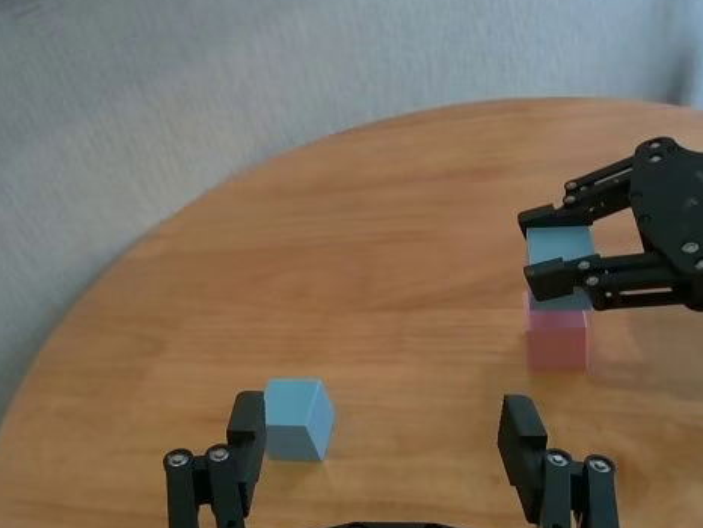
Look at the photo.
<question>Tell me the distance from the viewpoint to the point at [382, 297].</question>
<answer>About 15.7 inches.</answer>
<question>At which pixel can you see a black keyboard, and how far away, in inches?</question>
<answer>No black keyboard in view, so I can't say.</answer>
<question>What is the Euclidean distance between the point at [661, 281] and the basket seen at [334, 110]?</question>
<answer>This photo doesn't show any basket.</answer>
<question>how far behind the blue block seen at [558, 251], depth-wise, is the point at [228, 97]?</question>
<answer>About 11.6 inches.</answer>
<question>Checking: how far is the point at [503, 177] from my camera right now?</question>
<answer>About 18.9 inches.</answer>
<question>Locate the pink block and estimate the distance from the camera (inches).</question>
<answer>[555, 338], 11.9 inches</answer>
